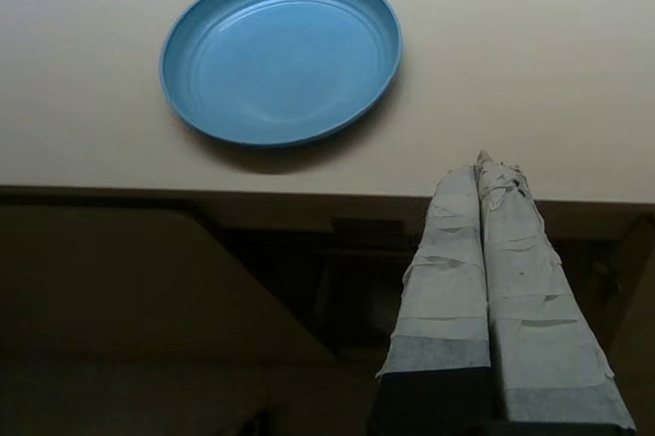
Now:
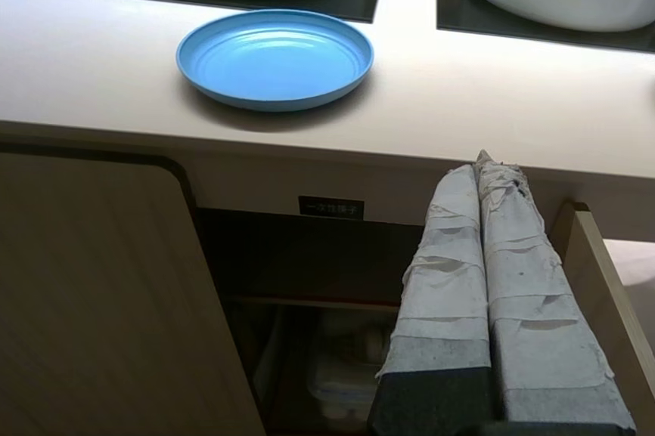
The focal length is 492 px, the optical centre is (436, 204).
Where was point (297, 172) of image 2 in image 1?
[325, 209]
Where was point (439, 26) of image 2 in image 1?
out of view
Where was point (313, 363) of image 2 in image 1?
[371, 297]
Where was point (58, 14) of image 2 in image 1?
[22, 2]
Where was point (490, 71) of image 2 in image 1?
[553, 33]
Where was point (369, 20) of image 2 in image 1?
out of view
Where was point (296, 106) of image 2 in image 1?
[312, 136]
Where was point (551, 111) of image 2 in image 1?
[633, 97]
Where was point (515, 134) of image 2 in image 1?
[585, 144]
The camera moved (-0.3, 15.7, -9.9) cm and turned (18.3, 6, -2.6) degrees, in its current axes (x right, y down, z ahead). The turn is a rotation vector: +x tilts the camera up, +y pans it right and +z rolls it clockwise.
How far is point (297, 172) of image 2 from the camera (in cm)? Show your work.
Match in image 1: (325, 209)
Lens distortion: small
Corrected for the turn = (325, 209) rotated by (-18.3, -6, 2.6) degrees = (257, 368)
Shift in y = 368 - 172 = 196 px
Pixels from centre = 368 - 204 = 164 px
Depth = (focal length * move down - pixels from centre * move ahead) / shift = (492 * 15.7 - 164 * (-9.9)) / 196 = (7724.4 - (-1623.6)) / 196 = 9348 / 196 = 47.7 cm
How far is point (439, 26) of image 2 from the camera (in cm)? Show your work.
Match in image 1: out of view, so can't triangulate
Depth by eye: about 65.2 cm
